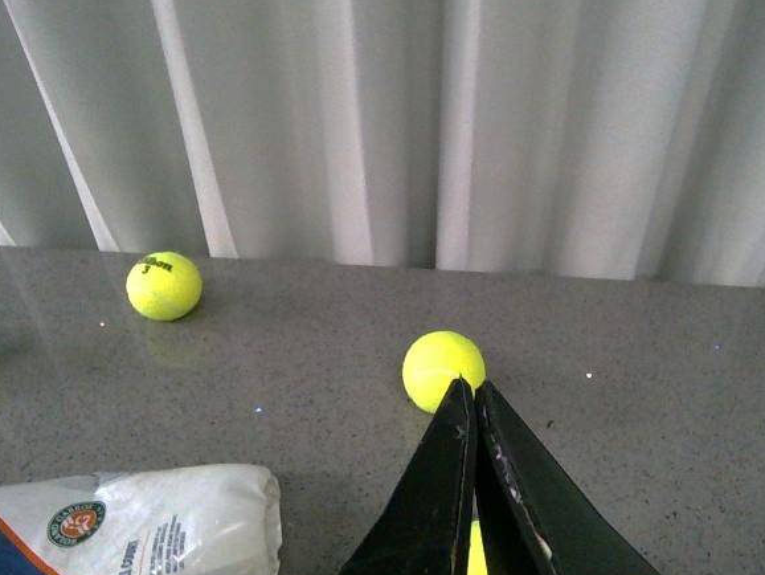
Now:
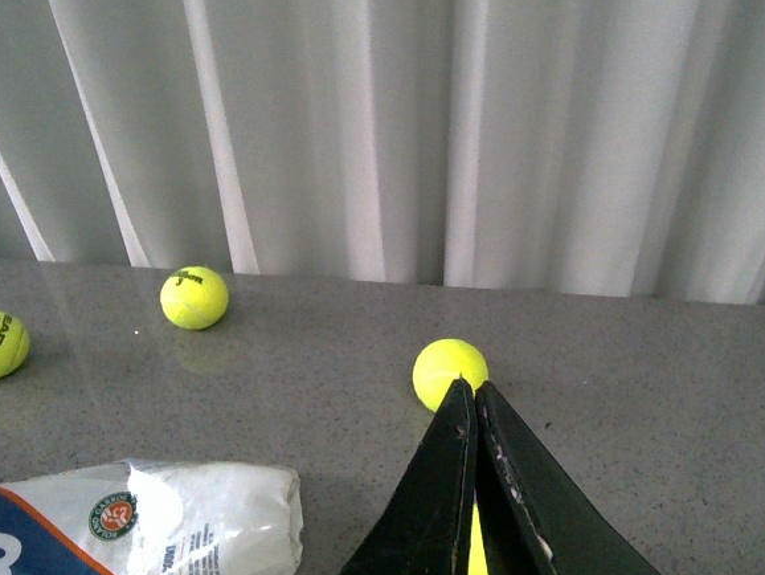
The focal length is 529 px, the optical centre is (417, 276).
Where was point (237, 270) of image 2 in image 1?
[213, 254]
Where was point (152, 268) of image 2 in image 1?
[121, 252]
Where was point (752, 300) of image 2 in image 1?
[763, 282]
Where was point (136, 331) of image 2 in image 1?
[102, 323]
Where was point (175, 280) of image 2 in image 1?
[141, 267]
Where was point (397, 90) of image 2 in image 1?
[383, 56]
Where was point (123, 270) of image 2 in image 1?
[90, 255]
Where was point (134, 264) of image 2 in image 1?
[102, 248]
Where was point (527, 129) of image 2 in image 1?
[526, 98]
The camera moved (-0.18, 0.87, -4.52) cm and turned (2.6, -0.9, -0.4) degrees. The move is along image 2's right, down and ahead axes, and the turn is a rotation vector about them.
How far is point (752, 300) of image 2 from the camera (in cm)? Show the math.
Same point in image 1: (763, 282)
Lens distortion: small
Corrected for the turn = (763, 282) rotated by (-2.6, 0.9, 0.4) degrees = (775, 309)
Shift in x = 775 - 752 = 23 px
Pixels from centre = 775 - 417 = 358 px
Depth = (focal length * move right - pixels from centre * move ahead) / shift = (529 * (-0.18) - 358 * (-4.52)) / 23 = (-95.22 - (-1618.16)) / 23 = 1522.94 / 23 = 66.2 cm
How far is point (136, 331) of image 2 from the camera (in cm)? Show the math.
Same point in image 1: (102, 323)
Lens distortion: small
Corrected for the turn = (102, 323) rotated by (-2.6, 0.9, 0.4) degrees = (111, 345)
Shift in x = 111 - 136 = -25 px
Pixels from centre = 111 - 417 = -306 px
Depth = (focal length * move right - pixels from centre * move ahead) / shift = (529 * (-0.18) - (-306) * (-4.52)) / (-25) = (-95.22 - 1383.12) / (-25) = -1478.34 / (-25) = 59.1 cm
